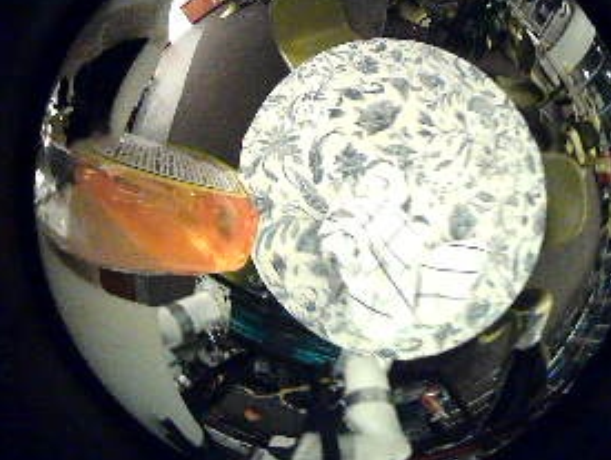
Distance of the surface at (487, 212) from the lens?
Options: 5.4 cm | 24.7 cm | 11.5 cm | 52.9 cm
24.7 cm
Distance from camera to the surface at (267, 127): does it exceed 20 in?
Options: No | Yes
No
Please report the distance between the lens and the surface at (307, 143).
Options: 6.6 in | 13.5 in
13.5 in
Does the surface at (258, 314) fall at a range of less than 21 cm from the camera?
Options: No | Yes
No
